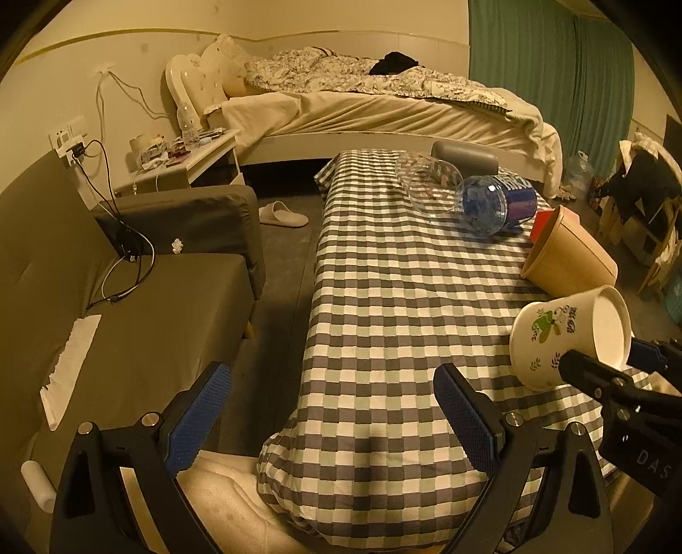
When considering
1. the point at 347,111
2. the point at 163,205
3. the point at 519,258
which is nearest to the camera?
the point at 519,258

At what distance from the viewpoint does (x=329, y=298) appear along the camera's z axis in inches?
8.61

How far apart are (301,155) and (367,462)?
1.270 m

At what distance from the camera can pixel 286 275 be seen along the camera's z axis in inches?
38.13

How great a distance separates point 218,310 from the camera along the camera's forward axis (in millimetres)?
502

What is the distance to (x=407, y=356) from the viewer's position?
179 mm

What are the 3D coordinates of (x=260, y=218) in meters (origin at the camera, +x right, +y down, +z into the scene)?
(-0.349, -0.361, 1.226)

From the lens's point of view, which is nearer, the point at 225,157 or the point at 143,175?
the point at 143,175

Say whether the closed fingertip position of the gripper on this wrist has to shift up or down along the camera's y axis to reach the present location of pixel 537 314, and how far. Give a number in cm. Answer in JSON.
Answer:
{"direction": "up", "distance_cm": 1.9}

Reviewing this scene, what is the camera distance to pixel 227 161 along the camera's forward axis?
1068mm

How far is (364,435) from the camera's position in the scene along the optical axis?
0.470 feet

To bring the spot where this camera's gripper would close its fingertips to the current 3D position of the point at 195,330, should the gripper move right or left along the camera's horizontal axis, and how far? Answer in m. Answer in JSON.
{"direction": "left", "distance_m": 0.260}

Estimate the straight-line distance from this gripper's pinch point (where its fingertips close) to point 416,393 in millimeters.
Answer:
72

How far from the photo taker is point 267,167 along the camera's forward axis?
1.428 metres

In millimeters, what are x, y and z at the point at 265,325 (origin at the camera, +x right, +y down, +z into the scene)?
(-211, 108, 820)

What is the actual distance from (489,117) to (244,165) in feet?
4.200

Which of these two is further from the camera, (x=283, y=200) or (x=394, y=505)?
(x=283, y=200)

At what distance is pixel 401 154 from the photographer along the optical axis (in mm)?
451

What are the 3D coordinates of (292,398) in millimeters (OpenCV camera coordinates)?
(-105, 286, 659)

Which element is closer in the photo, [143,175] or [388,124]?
[143,175]

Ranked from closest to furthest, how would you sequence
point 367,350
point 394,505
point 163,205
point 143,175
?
point 394,505 < point 367,350 < point 163,205 < point 143,175

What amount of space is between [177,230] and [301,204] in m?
0.817

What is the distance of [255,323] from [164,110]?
1160 millimetres

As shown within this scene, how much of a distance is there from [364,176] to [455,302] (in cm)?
25.7

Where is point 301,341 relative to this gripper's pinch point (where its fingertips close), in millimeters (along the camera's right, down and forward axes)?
(-89, 116, 645)

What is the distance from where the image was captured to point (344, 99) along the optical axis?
96.2 cm

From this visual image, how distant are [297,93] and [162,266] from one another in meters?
1.014
